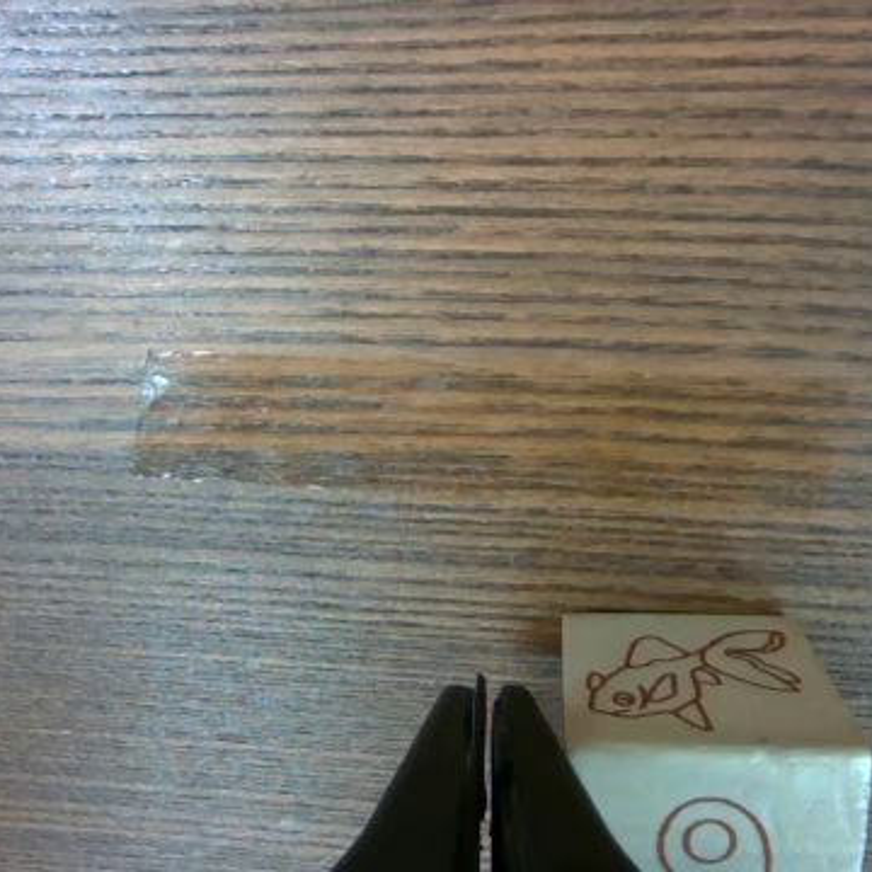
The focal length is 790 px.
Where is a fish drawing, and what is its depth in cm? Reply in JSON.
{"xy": [652, 686], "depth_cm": 9.0}
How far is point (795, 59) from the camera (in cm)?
8.8
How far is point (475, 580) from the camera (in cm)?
10.8
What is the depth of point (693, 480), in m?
0.10
